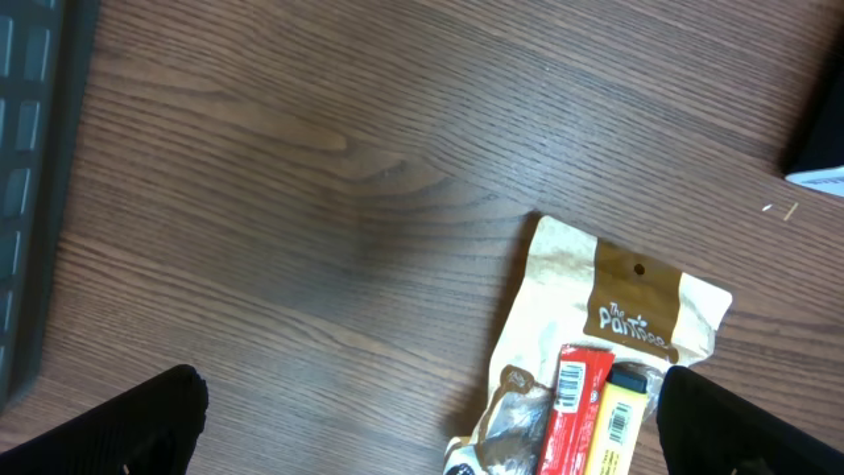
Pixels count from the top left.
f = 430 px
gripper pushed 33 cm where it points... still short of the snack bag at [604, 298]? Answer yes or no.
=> No.
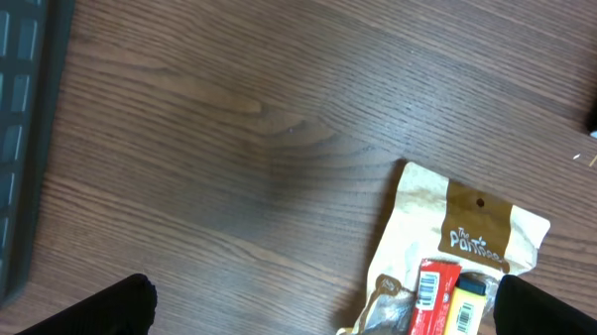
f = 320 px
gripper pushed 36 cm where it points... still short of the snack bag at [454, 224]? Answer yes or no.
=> No.
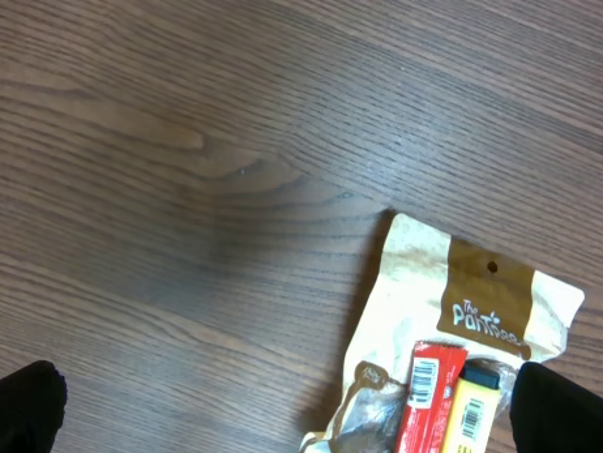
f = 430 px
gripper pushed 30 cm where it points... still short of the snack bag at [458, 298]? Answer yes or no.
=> No.
